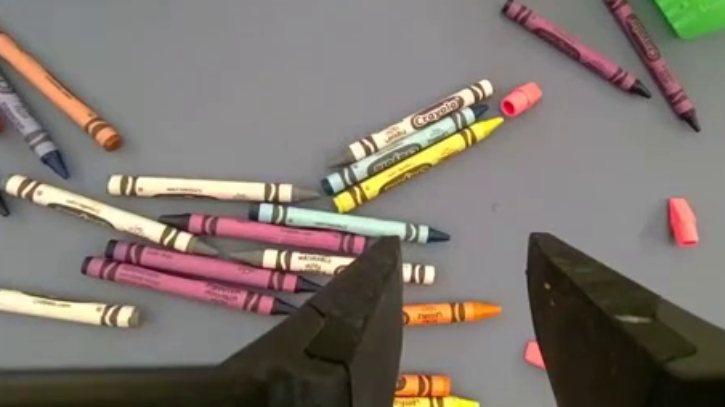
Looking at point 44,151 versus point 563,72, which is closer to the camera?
point 44,151

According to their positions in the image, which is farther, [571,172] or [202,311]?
[571,172]

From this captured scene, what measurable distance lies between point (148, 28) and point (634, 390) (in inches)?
9.84

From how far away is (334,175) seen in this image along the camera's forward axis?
24.0 cm

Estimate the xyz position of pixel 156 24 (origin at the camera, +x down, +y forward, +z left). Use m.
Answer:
(-0.083, 0.247, 0.095)

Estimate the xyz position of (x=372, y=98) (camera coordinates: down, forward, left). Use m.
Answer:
(-0.051, 0.252, -0.006)

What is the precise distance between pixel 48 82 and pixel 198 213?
8.5 cm

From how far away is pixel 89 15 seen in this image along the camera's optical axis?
9.65 inches

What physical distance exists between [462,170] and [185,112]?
132 millimetres

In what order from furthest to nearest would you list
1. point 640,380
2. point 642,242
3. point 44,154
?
point 642,242 > point 44,154 > point 640,380

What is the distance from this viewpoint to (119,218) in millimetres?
230

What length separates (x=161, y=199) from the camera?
0.786 feet

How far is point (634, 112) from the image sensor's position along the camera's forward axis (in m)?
0.263

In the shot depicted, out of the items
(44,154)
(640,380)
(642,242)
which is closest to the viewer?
(640,380)

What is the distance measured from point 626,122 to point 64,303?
0.276 meters

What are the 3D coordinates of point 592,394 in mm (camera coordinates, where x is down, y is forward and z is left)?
(28, 74, -34)

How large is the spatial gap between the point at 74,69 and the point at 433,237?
17.9 centimetres

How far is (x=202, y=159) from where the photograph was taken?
24.3 cm

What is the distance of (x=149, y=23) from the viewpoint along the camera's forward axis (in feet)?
0.811

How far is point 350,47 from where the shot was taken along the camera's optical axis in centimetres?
25.4

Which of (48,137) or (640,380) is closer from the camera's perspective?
(640,380)

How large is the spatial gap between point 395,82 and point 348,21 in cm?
3.8

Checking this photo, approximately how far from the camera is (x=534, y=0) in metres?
0.264
